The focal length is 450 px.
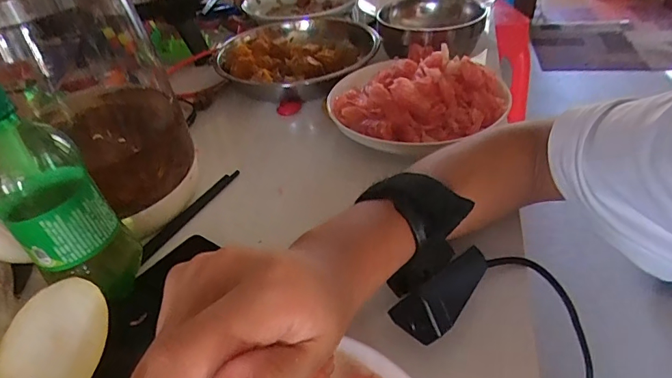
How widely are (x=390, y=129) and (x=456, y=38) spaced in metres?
0.198

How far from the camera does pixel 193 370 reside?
0.123 meters

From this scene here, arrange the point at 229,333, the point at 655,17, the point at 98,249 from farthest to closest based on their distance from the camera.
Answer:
the point at 655,17
the point at 98,249
the point at 229,333

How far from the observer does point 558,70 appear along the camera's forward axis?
1.815 metres

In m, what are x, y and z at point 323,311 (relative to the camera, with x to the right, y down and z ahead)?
(-0.005, 0.043, 0.156)

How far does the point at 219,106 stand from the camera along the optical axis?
0.541 m

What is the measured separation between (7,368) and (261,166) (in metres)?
0.357

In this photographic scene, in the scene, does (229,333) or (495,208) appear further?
(495,208)

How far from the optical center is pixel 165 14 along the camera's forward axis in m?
0.650

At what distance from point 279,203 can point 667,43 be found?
7.489ft

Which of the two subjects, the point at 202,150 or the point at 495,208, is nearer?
the point at 495,208

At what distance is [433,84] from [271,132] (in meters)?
0.213

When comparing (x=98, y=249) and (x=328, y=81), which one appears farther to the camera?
(x=328, y=81)

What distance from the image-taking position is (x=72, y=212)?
0.868ft

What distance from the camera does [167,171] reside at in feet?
1.244

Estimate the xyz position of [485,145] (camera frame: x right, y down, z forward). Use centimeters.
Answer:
(10.6, -3.0, 32.3)

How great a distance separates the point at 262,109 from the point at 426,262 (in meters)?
0.333

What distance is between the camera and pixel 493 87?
17.27 inches

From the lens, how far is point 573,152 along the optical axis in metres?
0.281

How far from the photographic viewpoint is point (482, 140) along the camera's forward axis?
32.9cm

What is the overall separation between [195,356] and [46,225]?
18.9cm

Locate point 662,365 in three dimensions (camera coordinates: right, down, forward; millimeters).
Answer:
(607, 330, 846)

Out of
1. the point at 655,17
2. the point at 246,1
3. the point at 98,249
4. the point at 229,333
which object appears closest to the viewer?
the point at 229,333
